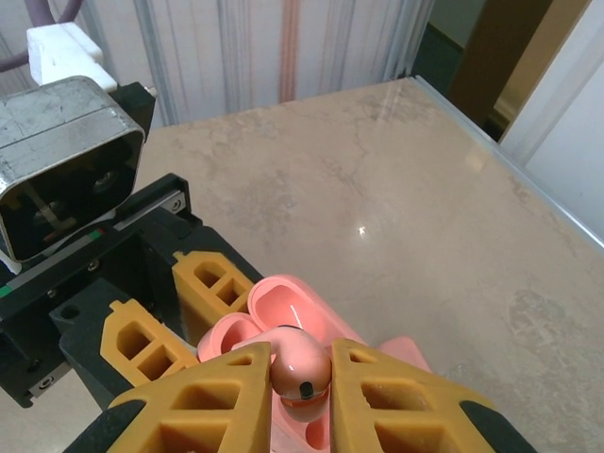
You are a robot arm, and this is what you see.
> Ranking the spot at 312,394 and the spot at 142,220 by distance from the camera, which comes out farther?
the spot at 142,220
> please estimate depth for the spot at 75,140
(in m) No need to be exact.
0.09 m
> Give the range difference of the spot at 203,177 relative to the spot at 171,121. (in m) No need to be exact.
-0.13 m
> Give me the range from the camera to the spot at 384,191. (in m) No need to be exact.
0.54 m
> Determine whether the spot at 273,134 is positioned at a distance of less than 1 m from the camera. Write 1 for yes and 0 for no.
1
